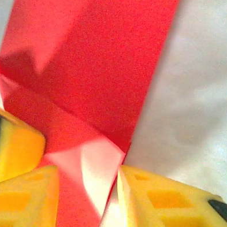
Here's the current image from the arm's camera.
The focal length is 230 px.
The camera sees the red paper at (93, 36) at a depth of 4.7 inches.
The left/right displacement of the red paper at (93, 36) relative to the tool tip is 0.1 inches to the right.
